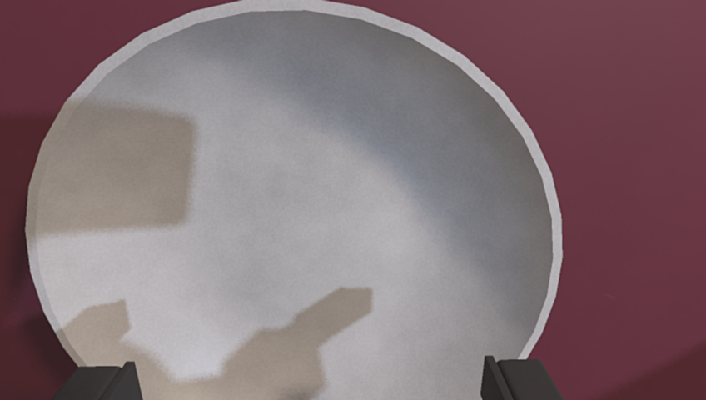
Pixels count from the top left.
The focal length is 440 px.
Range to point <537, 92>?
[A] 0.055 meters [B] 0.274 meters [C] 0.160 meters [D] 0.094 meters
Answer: [C] 0.160 meters
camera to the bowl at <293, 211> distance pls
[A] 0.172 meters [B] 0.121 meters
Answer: [A] 0.172 meters
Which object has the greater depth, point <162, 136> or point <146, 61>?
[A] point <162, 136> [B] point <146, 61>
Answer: [A] point <162, 136>
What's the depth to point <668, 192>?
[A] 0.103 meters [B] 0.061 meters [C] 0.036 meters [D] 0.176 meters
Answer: [D] 0.176 meters
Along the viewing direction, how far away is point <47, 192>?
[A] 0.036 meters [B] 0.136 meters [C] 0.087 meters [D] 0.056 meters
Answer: [B] 0.136 meters
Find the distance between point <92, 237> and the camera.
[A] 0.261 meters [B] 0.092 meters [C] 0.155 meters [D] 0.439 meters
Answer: [C] 0.155 meters
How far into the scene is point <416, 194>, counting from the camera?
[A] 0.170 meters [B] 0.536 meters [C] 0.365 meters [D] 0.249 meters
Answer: [A] 0.170 meters
